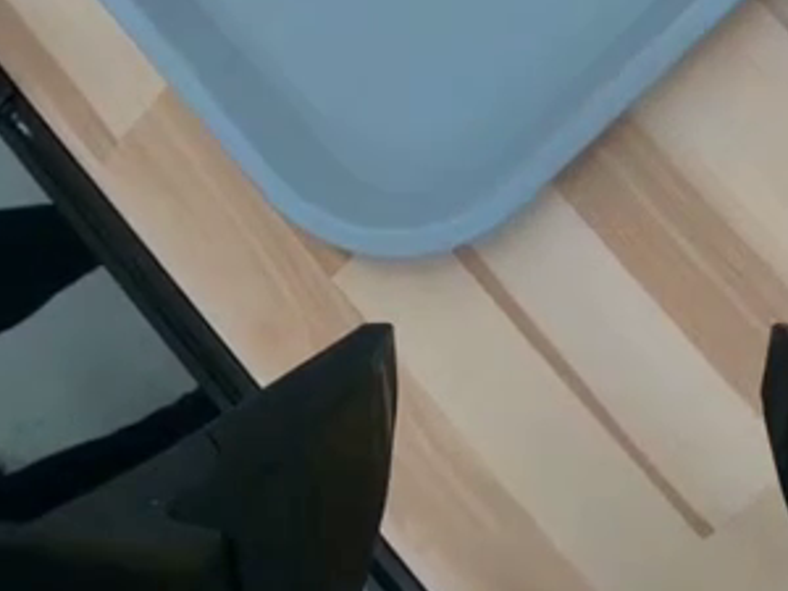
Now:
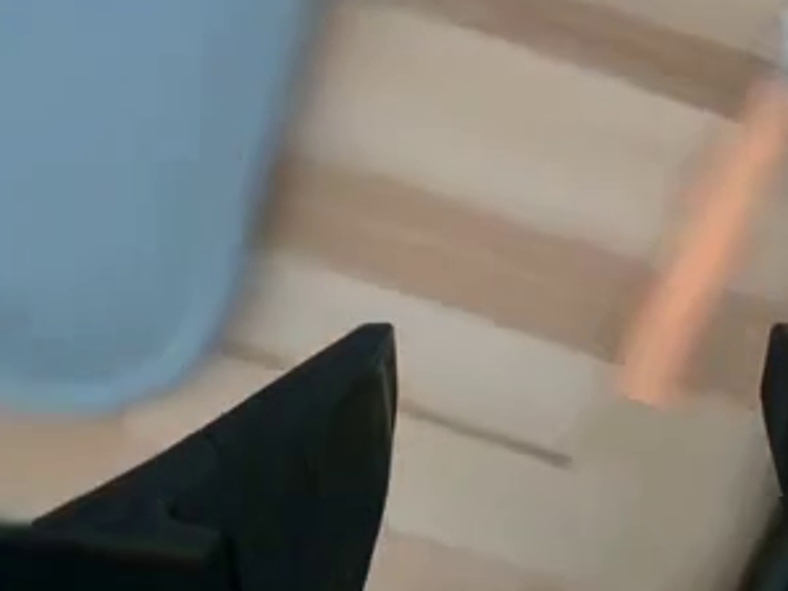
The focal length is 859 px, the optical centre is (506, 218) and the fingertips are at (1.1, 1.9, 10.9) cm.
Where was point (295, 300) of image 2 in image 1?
[553, 249]
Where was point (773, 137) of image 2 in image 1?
out of view
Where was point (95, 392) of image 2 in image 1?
[345, 230]
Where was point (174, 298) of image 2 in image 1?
[457, 189]
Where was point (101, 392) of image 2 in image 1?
[349, 232]
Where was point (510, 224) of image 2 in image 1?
out of view
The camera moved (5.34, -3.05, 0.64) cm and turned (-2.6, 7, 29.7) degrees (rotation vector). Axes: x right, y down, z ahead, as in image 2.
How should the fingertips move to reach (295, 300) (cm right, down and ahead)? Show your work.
In image 1: (553, 249)
Lens distortion: small
Without the rotation = (553, 249) rotated by (2.6, -7, -29.7) degrees = (452, 211)
Shift in x = 452 - 295 = 157 px
Pixels from centre = 452 - 506 = -54 px
Depth = (focal length * move right - pixels from centre * move ahead) / shift = (859 * 5.34 - (-54) * 0.64) / 157 = (4587.06 - (-34.56)) / 157 = 4621.62 / 157 = 29.4 cm
Right of the camera = (x - centre x) * depth / focal length = (295 - 506) * 29.4 / 859 = -7.2 cm
Down from the camera = (y - centre y) * depth / focal length = (300 - 218) * 29.4 / 859 = 2.8 cm
From the fingertips = (right, down, depth) - fingertips = (-7.2, 2.8, 29.4) - (1.1, 1.9, 10.9) = (-8.3, 0.9, 18.5) cm
Would closing now pinch that exact spot? no
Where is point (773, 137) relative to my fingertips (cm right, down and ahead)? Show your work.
In image 1: out of view, so can't triangulate
Depth by eye ~ 27.0 cm
Right of the camera = (x - centre x) * depth / focal length = (773 - 506) * 27.0 / 859 = 8.4 cm
Down from the camera = (y - centre y) * depth / focal length = (137 - 218) * 27.0 / 859 = -2.5 cm
From the fingertips = (right, down, depth) - fingertips = (8.4, -2.5, 27.0) - (1.1, 1.9, 10.9) = (7.3, -4.4, 16.1) cm
Would closing now pinch that exact spot? no
